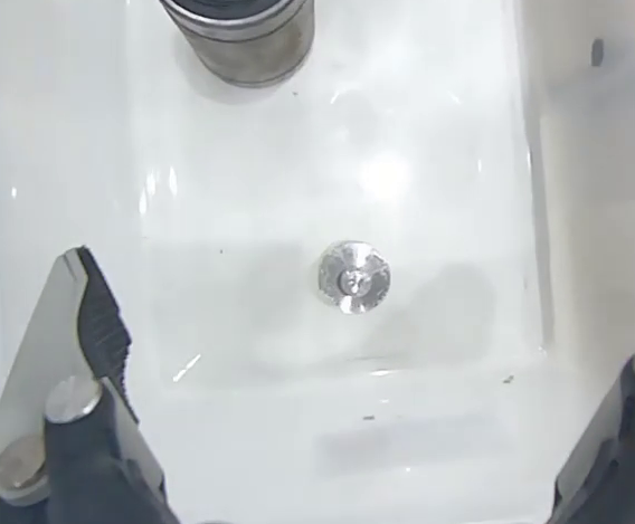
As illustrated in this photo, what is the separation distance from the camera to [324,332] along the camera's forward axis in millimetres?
232

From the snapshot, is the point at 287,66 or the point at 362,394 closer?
the point at 287,66

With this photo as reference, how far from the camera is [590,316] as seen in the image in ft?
0.666

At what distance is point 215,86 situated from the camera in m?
0.225

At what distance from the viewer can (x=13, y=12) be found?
15.6cm

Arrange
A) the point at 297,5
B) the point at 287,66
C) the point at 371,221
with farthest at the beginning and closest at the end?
the point at 371,221 → the point at 287,66 → the point at 297,5

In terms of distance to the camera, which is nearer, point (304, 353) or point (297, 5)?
point (297, 5)

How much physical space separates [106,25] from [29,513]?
0.192 m

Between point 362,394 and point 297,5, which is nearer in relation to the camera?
point 297,5

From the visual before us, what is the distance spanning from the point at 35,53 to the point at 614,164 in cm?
19.2

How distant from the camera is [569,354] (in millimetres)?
225

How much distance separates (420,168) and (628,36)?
0.098m

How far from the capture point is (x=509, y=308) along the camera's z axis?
0.231 meters

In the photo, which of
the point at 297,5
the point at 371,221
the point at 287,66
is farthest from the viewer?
the point at 371,221

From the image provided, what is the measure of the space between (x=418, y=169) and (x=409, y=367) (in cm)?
8.6

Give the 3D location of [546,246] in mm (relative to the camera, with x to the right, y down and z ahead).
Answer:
(99, -6, 227)

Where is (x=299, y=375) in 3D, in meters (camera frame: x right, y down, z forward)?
(-0.009, 0.048, 0.234)

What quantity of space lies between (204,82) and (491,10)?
0.128m

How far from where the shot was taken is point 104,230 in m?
0.221

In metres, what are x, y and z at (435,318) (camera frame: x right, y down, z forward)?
(0.049, 0.025, 0.232)

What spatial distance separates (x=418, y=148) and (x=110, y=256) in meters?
0.132

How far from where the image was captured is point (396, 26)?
222mm

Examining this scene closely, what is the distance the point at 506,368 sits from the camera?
23.2cm
